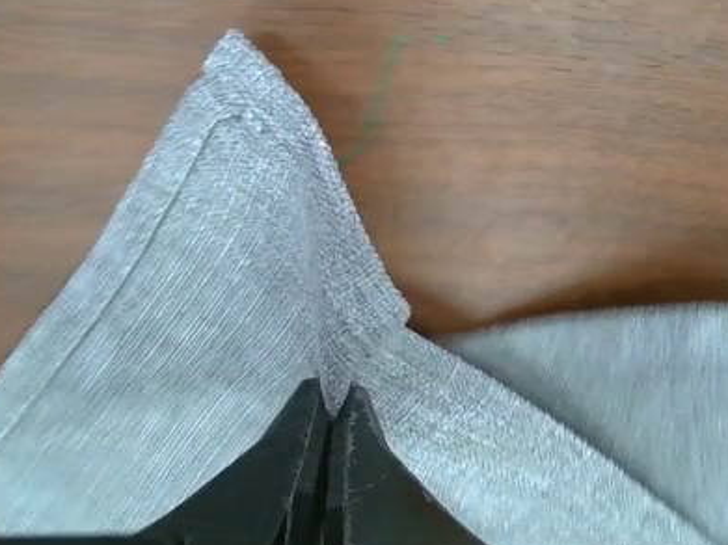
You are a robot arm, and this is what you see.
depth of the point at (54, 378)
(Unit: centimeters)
17
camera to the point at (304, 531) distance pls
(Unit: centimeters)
8
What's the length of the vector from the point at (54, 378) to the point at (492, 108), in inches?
5
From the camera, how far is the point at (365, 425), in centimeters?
12
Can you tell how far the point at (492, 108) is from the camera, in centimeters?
16
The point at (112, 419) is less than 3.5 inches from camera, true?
No.
